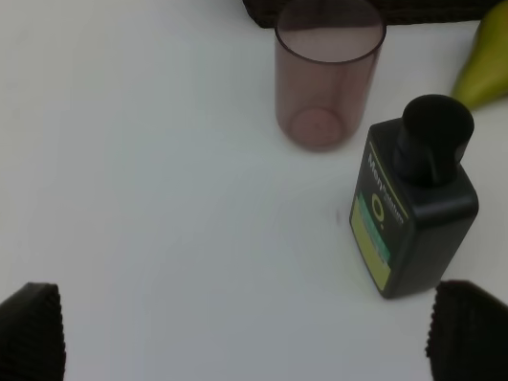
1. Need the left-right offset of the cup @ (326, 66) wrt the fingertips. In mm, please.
right: 52 mm
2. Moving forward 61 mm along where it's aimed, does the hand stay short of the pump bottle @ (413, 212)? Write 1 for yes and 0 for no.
1
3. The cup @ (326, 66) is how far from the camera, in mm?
about 334 mm
